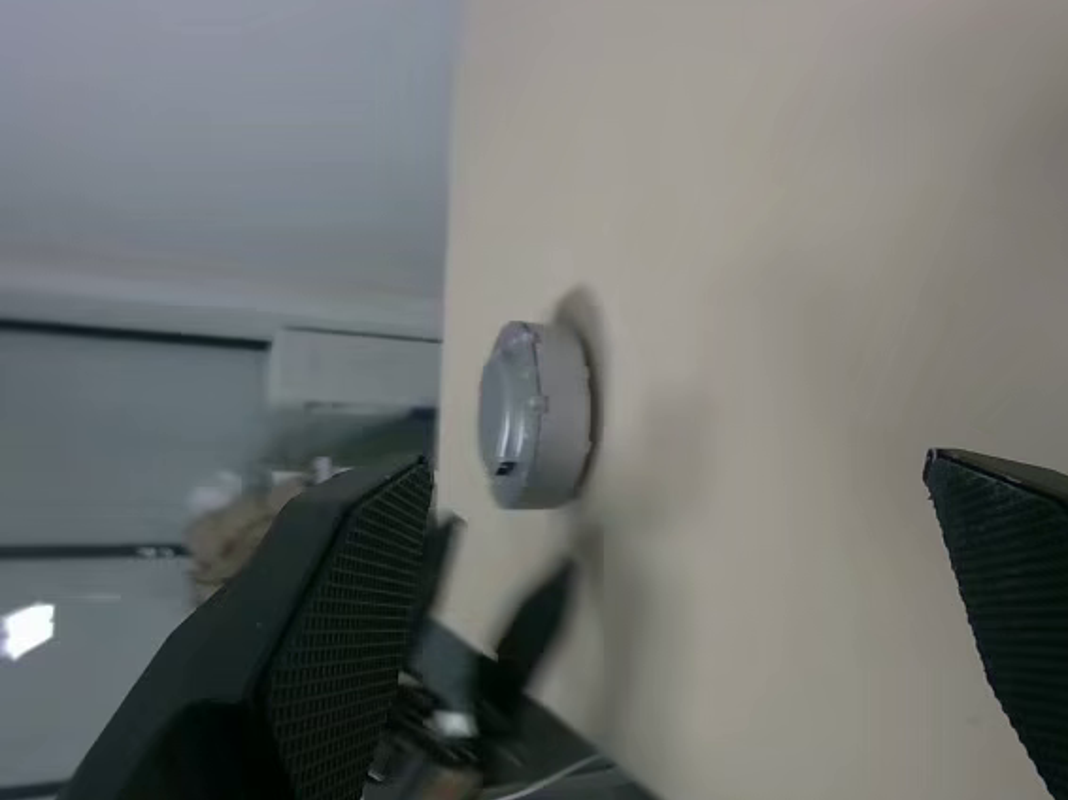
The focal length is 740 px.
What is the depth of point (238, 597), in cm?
6.3
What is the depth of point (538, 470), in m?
0.340
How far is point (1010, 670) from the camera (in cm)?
8.2
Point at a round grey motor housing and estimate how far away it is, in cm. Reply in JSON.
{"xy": [534, 395], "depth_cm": 33.8}
